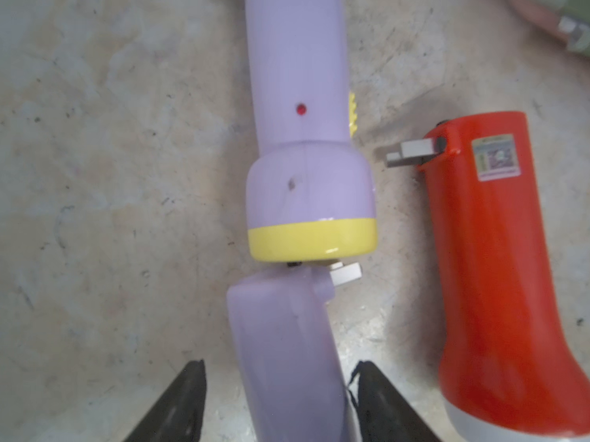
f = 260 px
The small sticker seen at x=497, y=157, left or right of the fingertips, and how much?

right: 3 in

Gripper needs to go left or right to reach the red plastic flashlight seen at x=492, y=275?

right

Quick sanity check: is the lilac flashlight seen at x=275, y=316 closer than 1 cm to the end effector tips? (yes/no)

no

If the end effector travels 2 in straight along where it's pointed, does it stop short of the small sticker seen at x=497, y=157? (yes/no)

no

